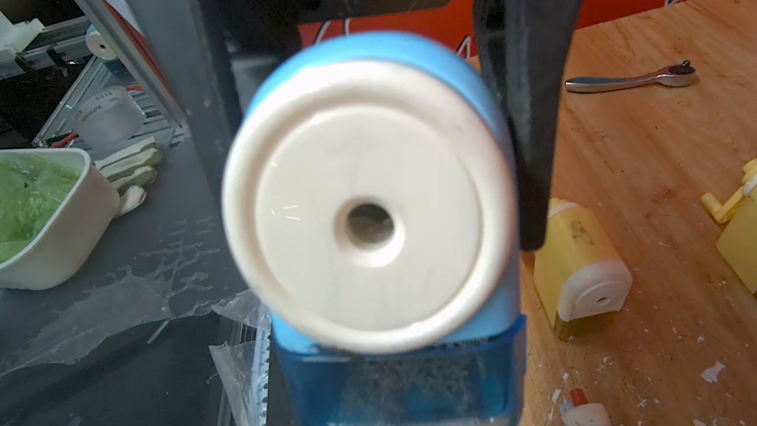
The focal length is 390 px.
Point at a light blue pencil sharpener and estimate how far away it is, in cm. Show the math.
Position in the image: (371, 195)
Endpoints: (233, 256), (517, 237)
Apparent size = √((517 − 233)² + (256 − 237)²) = 285 px
Actual size ≈ 4.6 cm
Distance from the camera = focal length × actual size ÷ apparent size = 390 × 4.6 ÷ 285 = 6.3 cm
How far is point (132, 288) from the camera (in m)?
0.426
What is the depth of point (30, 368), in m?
0.386
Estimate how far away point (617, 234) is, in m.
0.371
